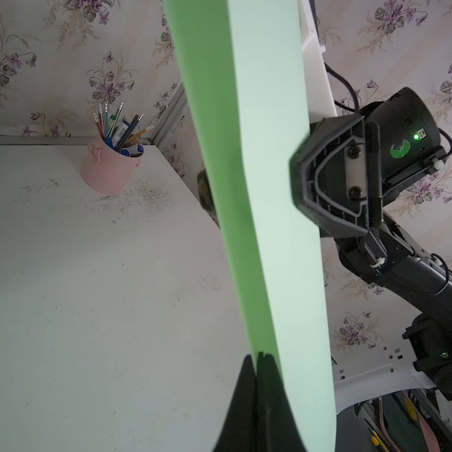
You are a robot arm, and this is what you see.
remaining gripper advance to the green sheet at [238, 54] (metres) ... 0.005
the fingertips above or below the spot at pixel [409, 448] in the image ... above
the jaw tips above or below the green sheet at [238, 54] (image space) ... below
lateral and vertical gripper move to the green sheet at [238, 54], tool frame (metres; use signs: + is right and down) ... [-0.005, -0.094]
